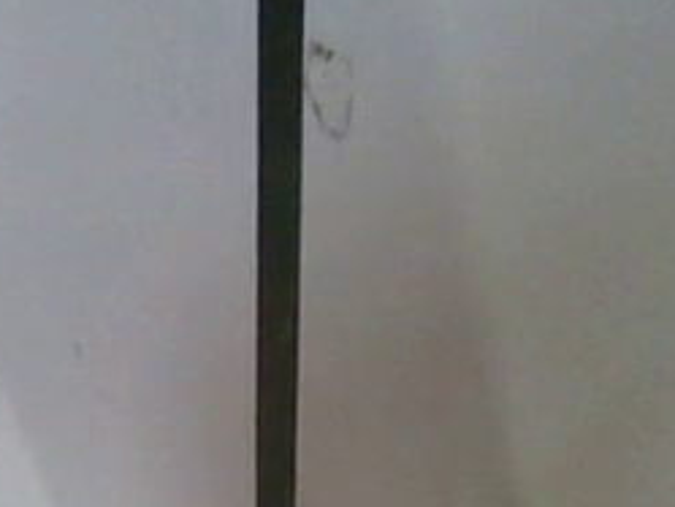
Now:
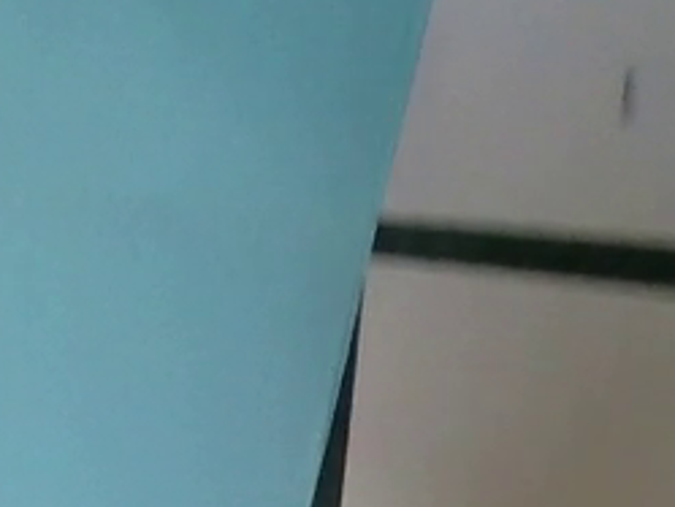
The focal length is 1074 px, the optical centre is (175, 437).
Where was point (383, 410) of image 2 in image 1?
out of view
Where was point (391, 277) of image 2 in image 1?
out of view
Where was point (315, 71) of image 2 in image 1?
out of view
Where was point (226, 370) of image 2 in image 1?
out of view
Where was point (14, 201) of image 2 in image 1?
out of view
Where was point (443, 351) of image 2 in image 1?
out of view
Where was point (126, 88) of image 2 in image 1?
out of view
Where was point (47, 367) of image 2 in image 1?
out of view
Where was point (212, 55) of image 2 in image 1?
out of view
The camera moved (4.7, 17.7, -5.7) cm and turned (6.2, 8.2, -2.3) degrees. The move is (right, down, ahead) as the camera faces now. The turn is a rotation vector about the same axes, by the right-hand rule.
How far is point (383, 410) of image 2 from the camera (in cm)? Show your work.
Same point in image 1: out of view, so can't triangulate
Estimated depth ≈ 10.6 cm
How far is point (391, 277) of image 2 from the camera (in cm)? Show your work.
Same point in image 1: out of view, so can't triangulate
Estimated depth ≈ 10.3 cm
